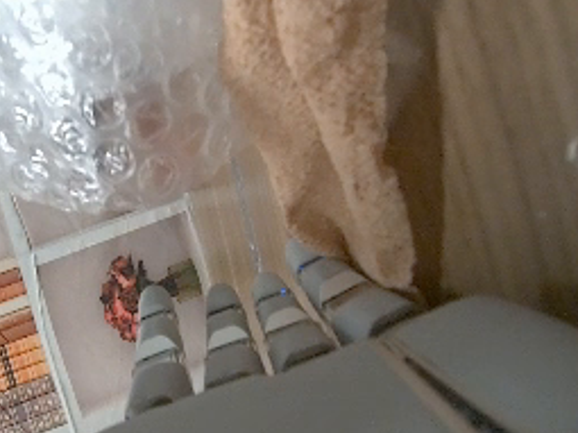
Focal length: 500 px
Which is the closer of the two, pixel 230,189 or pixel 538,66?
pixel 538,66
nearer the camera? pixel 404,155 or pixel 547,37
Pixel 547,37 is in front.
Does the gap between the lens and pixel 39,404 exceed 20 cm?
yes
